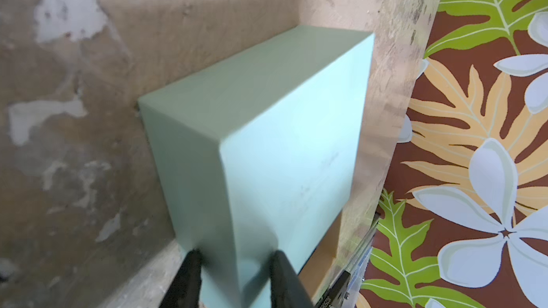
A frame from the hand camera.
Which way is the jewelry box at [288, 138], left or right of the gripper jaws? right
